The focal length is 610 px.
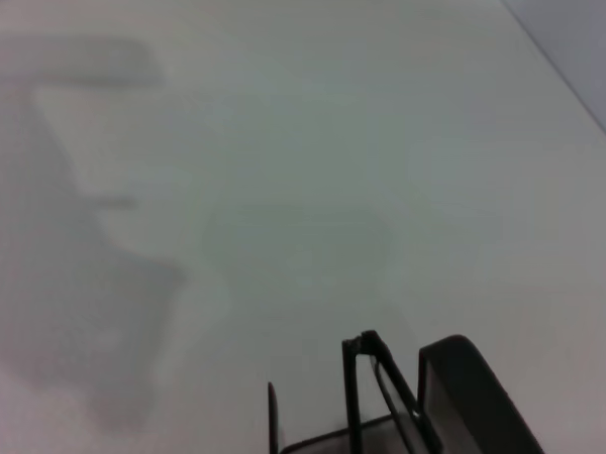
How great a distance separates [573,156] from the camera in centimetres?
45.1

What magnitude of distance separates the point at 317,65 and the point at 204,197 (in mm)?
158

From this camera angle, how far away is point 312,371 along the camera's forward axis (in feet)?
0.903

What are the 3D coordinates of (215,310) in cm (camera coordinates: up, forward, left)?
(-3.9, 28.4, 4.0)

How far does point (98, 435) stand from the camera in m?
0.238

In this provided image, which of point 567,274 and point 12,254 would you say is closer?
point 12,254

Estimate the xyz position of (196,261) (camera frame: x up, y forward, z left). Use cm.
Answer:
(-1.7, 29.8, 5.2)

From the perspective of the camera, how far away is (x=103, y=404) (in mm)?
246

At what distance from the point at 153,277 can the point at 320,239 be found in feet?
0.301

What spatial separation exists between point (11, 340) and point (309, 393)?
12.5 cm

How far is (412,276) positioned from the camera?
33.1cm

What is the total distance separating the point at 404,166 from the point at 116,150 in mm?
174

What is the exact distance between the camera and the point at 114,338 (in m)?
0.264

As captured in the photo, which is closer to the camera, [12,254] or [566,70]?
[12,254]

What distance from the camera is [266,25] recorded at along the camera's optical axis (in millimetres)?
445

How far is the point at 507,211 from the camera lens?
39.0 centimetres

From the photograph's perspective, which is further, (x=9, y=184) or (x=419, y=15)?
(x=419, y=15)
